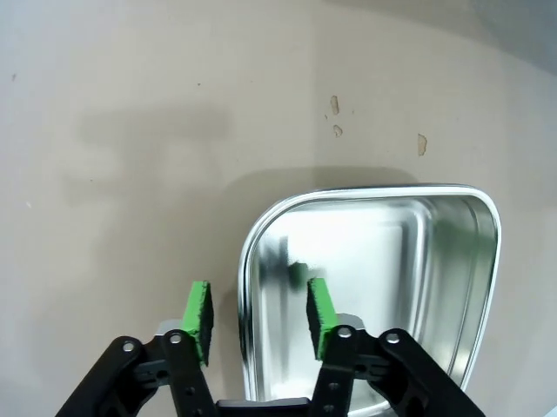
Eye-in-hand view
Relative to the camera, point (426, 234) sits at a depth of 0.180 meters.
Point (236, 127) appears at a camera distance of 0.155 meters.
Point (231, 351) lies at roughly 0.177 meters from the camera.
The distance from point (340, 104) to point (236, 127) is 0.057 meters.
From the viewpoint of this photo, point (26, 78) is 0.128 meters away.
